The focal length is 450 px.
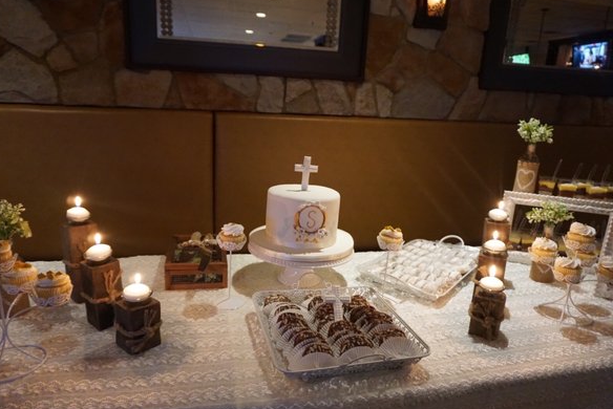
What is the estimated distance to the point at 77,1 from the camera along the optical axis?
135 centimetres

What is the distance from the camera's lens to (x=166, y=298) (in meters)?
1.19

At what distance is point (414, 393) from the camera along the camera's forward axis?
0.88m

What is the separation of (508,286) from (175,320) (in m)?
0.97

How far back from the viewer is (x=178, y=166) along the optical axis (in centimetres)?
150

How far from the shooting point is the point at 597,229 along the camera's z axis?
4.76 feet

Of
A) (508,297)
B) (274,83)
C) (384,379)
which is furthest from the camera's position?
(274,83)

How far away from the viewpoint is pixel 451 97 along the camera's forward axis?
174cm

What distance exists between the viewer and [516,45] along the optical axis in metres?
1.74

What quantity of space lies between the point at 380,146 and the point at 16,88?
3.93ft

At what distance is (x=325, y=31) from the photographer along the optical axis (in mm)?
1567

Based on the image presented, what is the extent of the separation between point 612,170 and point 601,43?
21.3 inches

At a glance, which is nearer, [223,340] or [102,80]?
[223,340]

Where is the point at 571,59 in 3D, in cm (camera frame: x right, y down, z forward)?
(108, -59, 183)

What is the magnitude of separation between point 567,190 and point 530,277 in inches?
14.4

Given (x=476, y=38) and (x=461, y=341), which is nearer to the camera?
(x=461, y=341)

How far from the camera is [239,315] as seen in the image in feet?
3.67

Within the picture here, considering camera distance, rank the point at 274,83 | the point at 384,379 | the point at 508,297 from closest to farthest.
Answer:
1. the point at 384,379
2. the point at 508,297
3. the point at 274,83

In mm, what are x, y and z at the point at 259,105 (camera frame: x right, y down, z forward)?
(-163, -346, 1561)

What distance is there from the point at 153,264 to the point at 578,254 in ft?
4.22

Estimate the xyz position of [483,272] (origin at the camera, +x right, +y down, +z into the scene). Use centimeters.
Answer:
(50, 19, 126)

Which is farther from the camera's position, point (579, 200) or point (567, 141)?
point (567, 141)

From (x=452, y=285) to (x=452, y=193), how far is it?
58 centimetres
